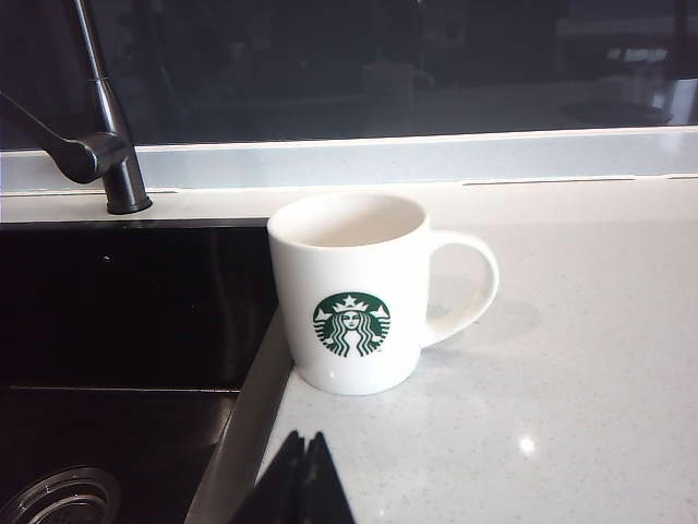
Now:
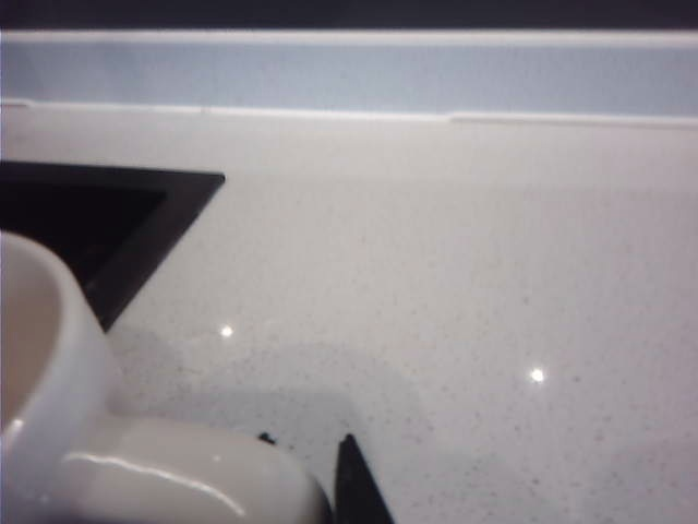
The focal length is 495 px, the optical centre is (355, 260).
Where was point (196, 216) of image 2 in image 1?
hidden
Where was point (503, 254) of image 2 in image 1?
[512, 241]
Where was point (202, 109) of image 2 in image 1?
[299, 187]
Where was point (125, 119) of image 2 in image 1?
[251, 195]
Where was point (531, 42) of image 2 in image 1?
[505, 137]
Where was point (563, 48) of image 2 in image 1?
[524, 140]
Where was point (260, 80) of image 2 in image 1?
[340, 167]
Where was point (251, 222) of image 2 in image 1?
hidden
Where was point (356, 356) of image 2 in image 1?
[452, 280]
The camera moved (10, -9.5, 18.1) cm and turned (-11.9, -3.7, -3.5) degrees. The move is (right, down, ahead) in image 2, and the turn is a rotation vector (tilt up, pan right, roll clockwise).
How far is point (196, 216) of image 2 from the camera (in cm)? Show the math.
Match in image 1: hidden, so can't triangulate
Depth ≈ 27.3 cm
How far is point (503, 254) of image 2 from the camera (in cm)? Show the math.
Match in image 1: (512, 241)
Lens distortion: small
Corrected for the turn = (512, 241) rotated by (11.9, 3.7, 3.5) degrees = (557, 145)
Shift in y = 145 - 254 = -109 px
Pixels from centre = 145 - 260 = -115 px
Depth = (focal length · move down - pixels from centre · move ahead) / shift = (495 · (-9.5) - (-115) · 18.1) / (-109) = (-4702.5 - (-2081.5)) / (-109) = -2621 / (-109) = 24.0 cm
